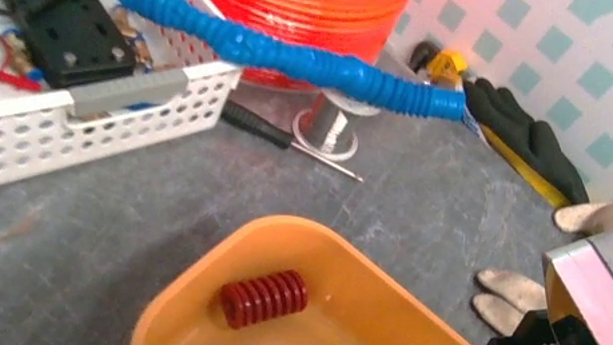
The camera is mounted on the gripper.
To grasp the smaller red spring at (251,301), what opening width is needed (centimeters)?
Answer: ~2.8 centimeters
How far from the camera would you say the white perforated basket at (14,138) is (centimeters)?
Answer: ~32.2 centimeters
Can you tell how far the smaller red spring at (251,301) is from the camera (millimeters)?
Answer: ~336 millimeters
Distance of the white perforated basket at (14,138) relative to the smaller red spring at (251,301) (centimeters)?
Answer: ~18.0 centimeters
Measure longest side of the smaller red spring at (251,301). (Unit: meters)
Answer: ~0.059 meters
